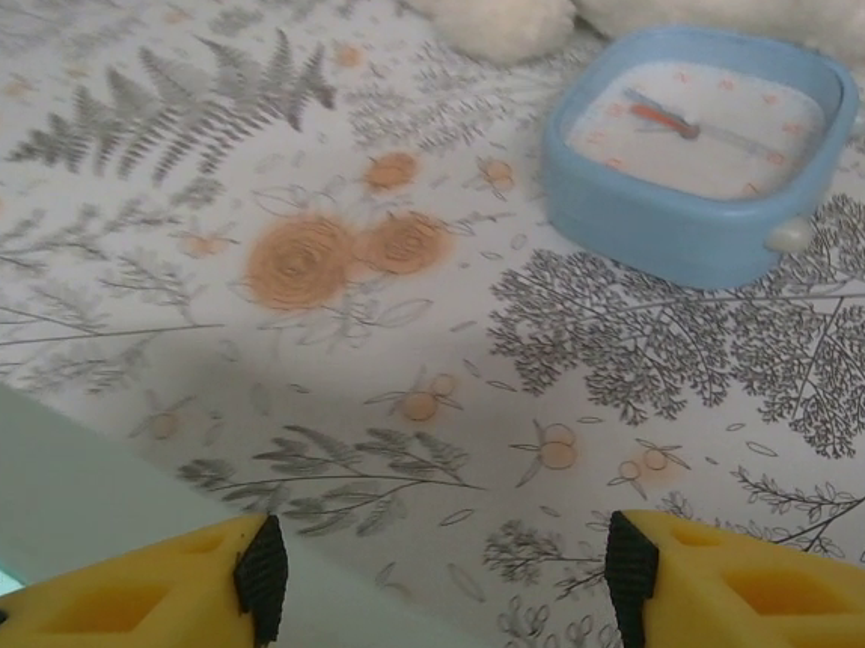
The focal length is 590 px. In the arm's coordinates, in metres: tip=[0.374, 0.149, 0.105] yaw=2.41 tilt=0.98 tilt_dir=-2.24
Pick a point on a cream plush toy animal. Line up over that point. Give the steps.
Cream plush toy animal: pixel (504, 8)
Where the gripper would land: (476, 598)
Gap right in the image ≈ 0.024 m
Gap up in the image ≈ 0.219 m
Image right, in the arm's axes = (cos(yaw), sin(yaw)) = (cos(2.41), sin(2.41)) = (-0.744, 0.668)
Image up, in the arm's axes = (-sin(yaw), cos(yaw)) = (-0.668, -0.744)
Move = gap right · image right + gap up · image up = 0.024 · (-0.744, 0.668) + 0.219 · (-0.668, -0.744) = (-0.164, -0.147) m
Target = tip + move = (0.374, 0.149) + (-0.164, -0.147) = (0.210, 0.002) m
Distance to move = √((-0.164)² + (-0.147)²) = 0.220 m
Lined up already (within 0.02 m)? 0.220 ≥ 0.02, so no
